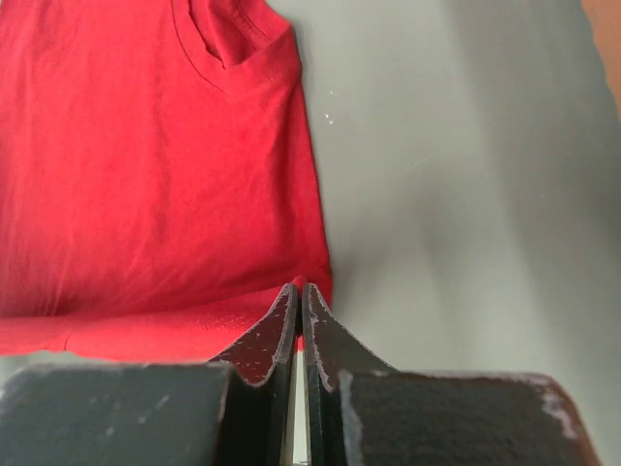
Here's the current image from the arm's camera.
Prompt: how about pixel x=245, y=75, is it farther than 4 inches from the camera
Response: yes

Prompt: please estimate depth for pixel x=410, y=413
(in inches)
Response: 1.3 inches

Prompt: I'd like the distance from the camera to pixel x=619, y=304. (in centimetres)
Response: 18.1 centimetres

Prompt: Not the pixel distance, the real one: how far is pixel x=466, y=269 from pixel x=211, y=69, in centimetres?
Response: 22.6 centimetres

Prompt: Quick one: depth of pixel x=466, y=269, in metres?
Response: 0.217 metres

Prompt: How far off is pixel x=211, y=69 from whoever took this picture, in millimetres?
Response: 281 millimetres

